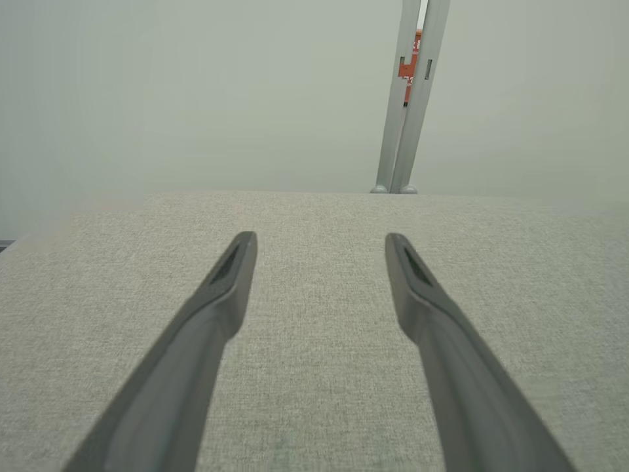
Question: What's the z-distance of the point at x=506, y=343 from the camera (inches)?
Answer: 8.4 in

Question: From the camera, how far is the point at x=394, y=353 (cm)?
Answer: 20.6 cm

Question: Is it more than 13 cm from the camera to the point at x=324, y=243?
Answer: yes

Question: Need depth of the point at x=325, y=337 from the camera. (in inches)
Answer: 8.4 in

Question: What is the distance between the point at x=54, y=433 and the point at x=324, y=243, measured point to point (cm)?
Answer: 22.3 cm

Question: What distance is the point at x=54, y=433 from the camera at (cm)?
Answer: 16.2 cm

